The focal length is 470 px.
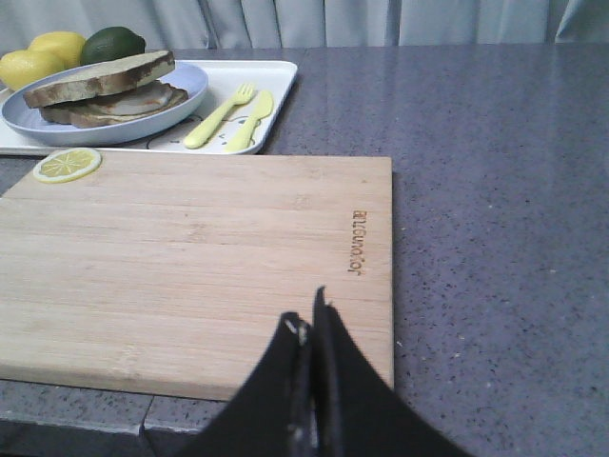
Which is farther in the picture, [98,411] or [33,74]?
[33,74]

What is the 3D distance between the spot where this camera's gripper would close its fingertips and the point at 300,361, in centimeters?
2.9

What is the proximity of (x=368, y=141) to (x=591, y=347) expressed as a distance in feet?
0.92

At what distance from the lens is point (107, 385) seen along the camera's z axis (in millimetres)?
259

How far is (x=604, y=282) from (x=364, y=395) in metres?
0.30

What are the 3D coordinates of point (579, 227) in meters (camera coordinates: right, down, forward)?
(0.208, 0.007, 0.352)

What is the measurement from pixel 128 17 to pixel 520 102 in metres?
0.61

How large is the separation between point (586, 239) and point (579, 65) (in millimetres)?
381

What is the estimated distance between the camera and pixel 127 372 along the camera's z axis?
25.4 centimetres

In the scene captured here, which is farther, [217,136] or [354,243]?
[217,136]

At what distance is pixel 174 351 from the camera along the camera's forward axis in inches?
10.32

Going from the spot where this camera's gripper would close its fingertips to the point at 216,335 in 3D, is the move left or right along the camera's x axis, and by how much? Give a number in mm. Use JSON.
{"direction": "left", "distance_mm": 52}

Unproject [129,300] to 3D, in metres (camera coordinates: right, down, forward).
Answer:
(-0.108, 0.052, 0.296)

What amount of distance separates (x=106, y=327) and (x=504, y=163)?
357mm

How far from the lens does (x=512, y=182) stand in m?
0.41

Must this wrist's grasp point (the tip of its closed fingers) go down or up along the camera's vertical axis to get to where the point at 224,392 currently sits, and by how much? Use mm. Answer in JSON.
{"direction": "down", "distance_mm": 60}

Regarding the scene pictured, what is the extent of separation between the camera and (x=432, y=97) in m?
0.56

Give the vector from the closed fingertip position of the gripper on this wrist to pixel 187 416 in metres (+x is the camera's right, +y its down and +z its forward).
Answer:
(-0.062, 0.072, 0.131)

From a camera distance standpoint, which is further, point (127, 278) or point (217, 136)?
point (217, 136)

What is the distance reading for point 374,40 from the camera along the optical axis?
73.5 cm

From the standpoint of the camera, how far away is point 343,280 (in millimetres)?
297

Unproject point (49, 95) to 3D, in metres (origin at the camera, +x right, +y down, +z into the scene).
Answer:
(-0.262, -0.127, 0.492)

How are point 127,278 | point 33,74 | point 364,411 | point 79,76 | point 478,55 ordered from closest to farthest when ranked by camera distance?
1. point 364,411
2. point 127,278
3. point 79,76
4. point 33,74
5. point 478,55

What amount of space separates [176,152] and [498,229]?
29.2cm

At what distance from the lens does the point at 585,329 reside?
277 millimetres

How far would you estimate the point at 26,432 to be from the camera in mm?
255

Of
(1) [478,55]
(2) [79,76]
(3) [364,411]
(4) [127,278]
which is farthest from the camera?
(1) [478,55]
